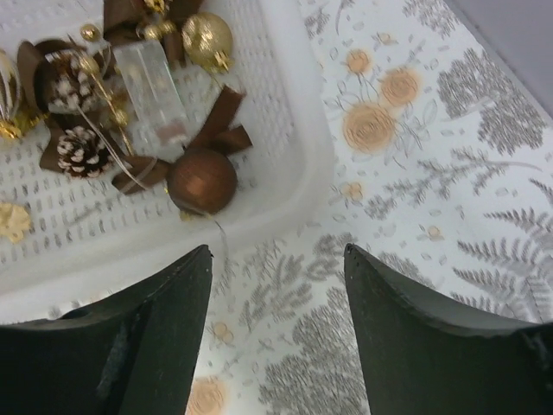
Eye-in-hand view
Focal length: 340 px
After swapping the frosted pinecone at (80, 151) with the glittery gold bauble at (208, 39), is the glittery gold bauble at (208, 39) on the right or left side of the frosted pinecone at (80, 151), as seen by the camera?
left

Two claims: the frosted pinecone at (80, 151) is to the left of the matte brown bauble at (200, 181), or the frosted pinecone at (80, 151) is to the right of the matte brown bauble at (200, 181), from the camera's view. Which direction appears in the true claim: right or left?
left

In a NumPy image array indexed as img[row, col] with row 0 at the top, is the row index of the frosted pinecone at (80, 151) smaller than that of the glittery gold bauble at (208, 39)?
no

